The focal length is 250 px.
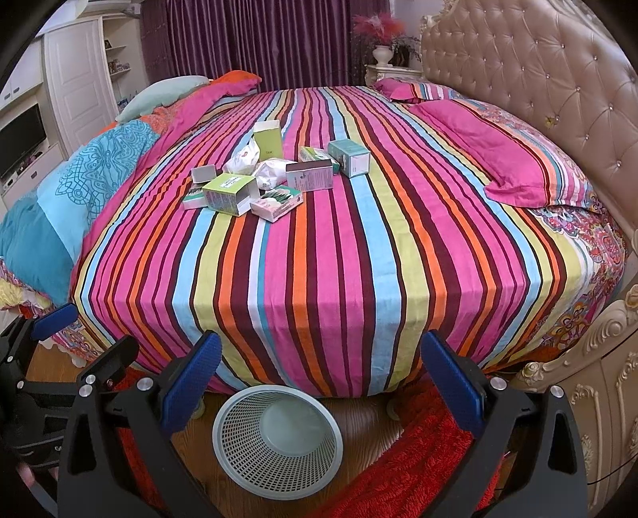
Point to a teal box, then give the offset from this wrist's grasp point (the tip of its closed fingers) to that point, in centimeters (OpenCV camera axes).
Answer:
(349, 157), offset (4.7, -22.4, 27.3)

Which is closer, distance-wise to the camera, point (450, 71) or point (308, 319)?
point (308, 319)

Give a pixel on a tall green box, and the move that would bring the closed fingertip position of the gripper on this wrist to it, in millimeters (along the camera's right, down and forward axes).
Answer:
(269, 138), offset (-112, -298, 329)

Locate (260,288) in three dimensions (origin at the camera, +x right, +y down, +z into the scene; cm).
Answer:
(-7.6, 3.1, 29.3)

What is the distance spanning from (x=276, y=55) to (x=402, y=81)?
6.211 feet

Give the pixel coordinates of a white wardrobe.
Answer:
[76,79]

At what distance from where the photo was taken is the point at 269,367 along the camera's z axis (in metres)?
0.358

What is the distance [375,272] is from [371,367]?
0.540 ft

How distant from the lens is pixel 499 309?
0.284 metres

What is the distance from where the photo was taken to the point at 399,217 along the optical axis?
13.94 inches

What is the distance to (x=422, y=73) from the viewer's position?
1.296 metres

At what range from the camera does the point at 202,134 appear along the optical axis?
735 millimetres

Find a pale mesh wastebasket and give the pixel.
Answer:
(278, 442)

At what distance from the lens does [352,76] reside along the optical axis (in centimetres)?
217.5

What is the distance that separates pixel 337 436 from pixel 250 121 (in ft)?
3.214

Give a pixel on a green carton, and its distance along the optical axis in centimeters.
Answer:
[230, 193], 34.5 centimeters

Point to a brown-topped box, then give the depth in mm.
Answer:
(310,174), 384 mm

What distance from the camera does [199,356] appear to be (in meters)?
0.087

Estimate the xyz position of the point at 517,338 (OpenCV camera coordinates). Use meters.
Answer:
(0.377, 0.146, 0.344)

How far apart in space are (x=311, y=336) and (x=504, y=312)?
28.8 cm

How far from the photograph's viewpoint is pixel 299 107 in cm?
87.4

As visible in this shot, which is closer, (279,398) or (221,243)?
(221,243)

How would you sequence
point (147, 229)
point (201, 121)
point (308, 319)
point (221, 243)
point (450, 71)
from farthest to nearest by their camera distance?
point (450, 71) → point (201, 121) → point (147, 229) → point (221, 243) → point (308, 319)
